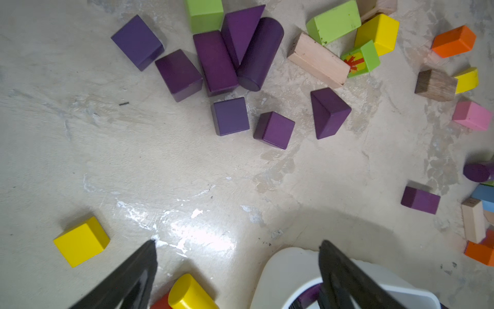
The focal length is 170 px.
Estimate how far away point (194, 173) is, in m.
0.191
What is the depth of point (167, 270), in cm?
19.5
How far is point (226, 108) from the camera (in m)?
0.162
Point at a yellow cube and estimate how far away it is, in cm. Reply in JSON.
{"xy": [81, 242], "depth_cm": 15.7}
